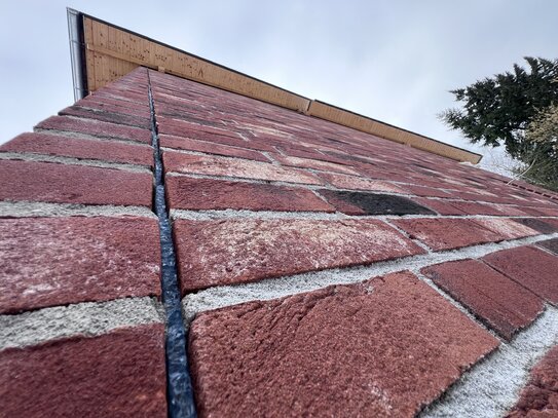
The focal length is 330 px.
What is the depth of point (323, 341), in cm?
19.9
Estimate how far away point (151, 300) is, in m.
0.20
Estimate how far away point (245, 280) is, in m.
0.21
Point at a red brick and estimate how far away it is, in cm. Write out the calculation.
Location: (279, 248)
Edges: (178, 254), (422, 250)
Span in pixels = √((422 − 178)² + (254 − 250)²) = 244 px
Physical span ≈ 17.0 cm
Depth = focal length × physical span ÷ span in pixels = 330 × 17.0 ÷ 244 = 23.0 cm
